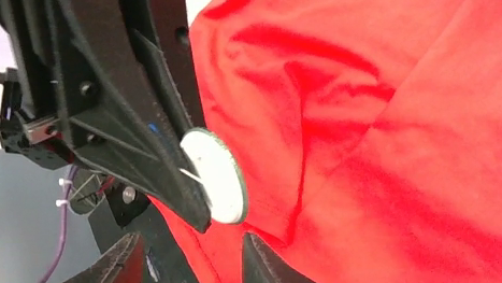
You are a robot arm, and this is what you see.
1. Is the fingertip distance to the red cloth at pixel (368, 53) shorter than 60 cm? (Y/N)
Y.
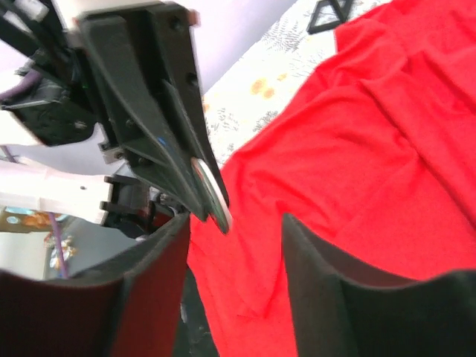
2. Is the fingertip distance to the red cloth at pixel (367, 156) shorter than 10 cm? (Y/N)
N.
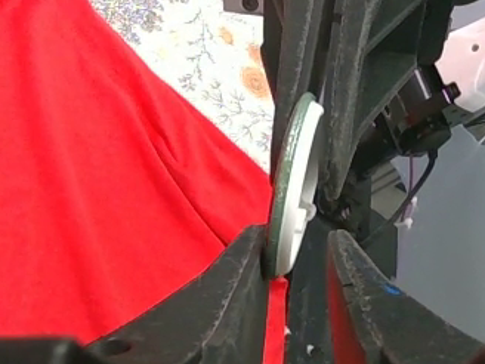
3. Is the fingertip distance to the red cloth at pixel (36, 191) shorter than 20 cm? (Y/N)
N.
